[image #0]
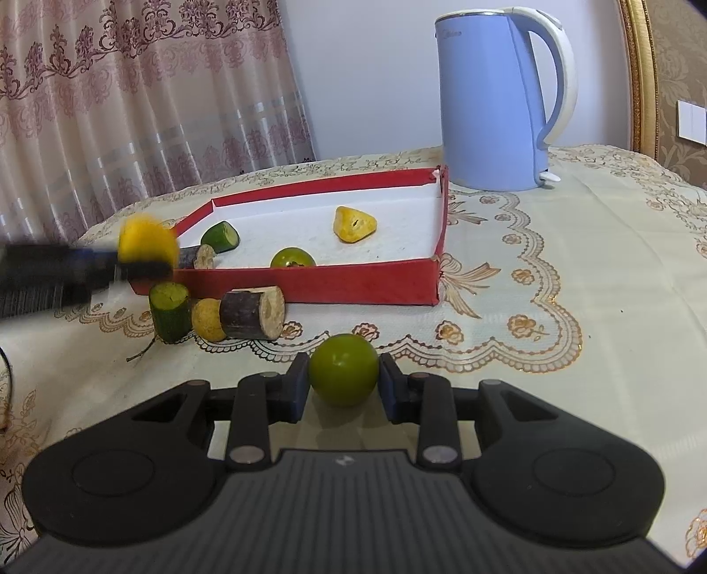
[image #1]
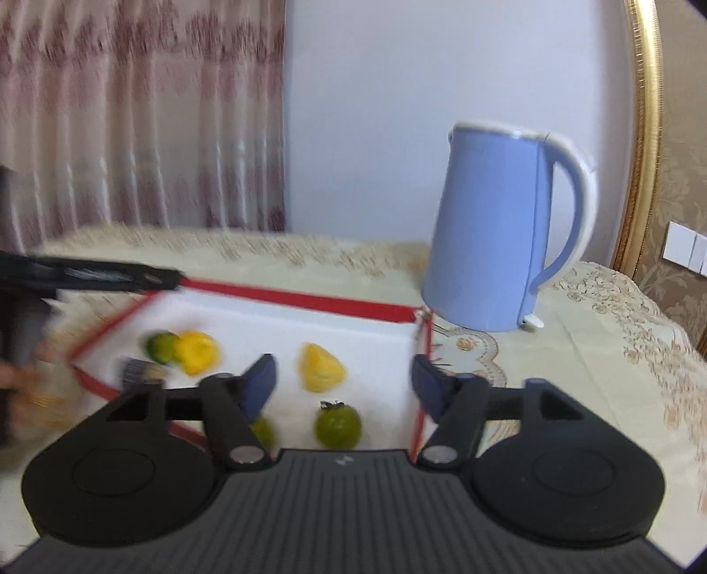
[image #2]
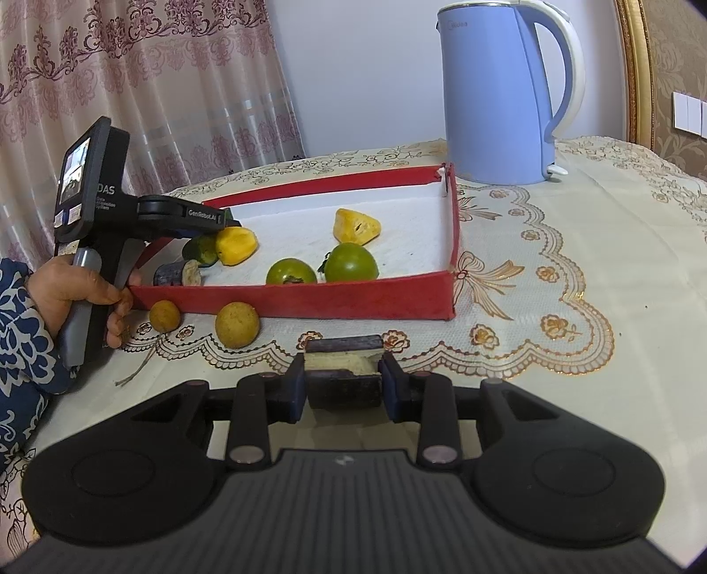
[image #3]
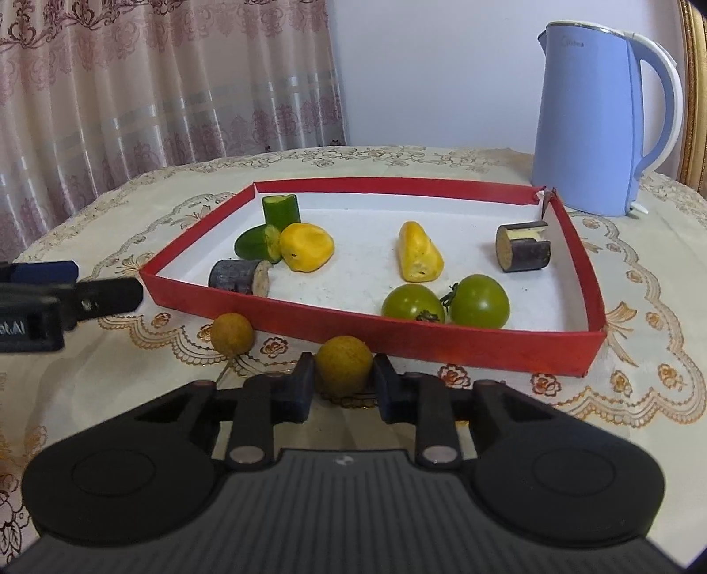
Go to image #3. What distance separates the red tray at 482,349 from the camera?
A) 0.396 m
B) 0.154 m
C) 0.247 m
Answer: B)
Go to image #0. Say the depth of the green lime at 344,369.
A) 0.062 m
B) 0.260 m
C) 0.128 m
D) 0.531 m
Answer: C)
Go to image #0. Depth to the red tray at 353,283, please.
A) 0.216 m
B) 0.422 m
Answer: A)
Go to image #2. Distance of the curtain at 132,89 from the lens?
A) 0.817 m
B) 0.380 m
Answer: A)
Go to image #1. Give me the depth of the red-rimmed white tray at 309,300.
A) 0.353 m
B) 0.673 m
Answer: A)
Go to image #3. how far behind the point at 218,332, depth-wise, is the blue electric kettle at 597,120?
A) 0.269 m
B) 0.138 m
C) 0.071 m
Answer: C)
